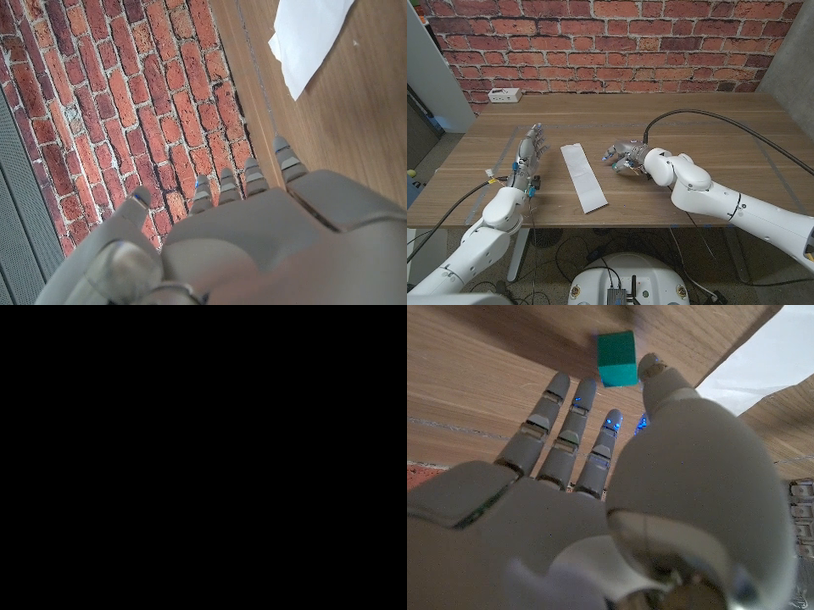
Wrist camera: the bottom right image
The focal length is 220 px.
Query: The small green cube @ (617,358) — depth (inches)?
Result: 5.9 in.
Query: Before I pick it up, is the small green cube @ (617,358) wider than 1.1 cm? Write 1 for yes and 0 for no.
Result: 1
